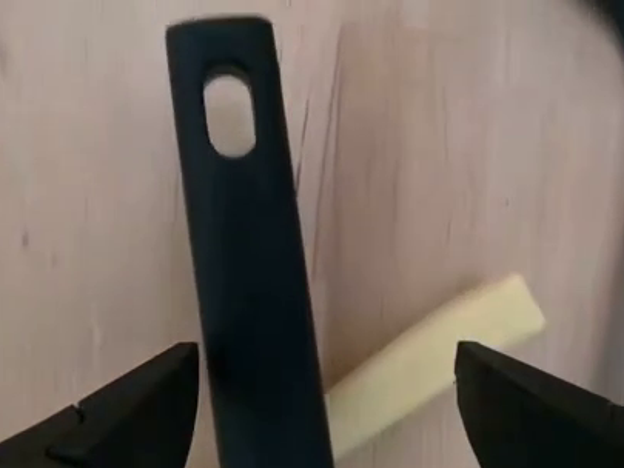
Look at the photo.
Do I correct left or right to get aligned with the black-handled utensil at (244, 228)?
left
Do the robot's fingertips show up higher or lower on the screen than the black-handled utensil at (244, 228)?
lower
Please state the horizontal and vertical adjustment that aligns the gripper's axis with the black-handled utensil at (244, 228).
left by 0.7 inches, up by 1.2 inches
